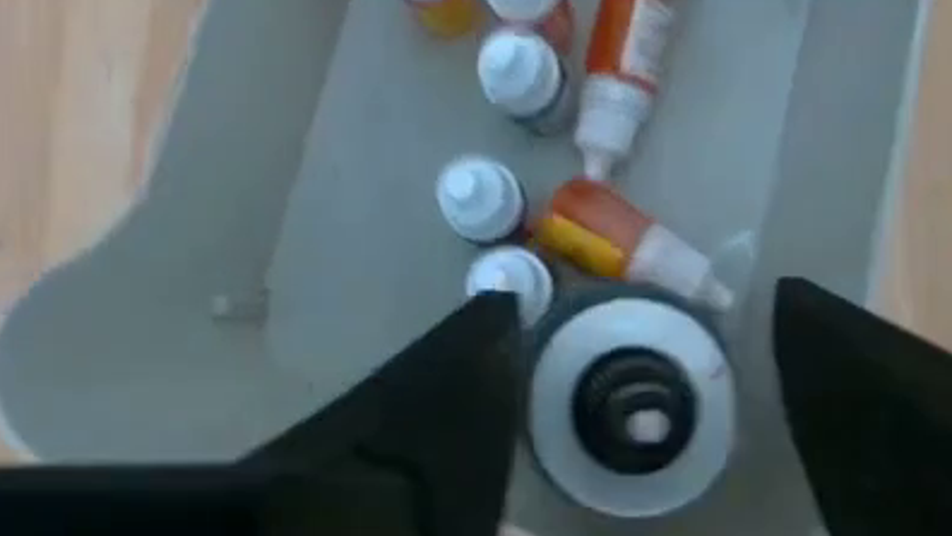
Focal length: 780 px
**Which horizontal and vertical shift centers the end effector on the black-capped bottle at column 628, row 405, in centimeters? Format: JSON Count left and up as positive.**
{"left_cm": 0.1, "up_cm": -3.2}

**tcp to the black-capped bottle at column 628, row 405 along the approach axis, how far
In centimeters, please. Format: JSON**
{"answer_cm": 2.0}

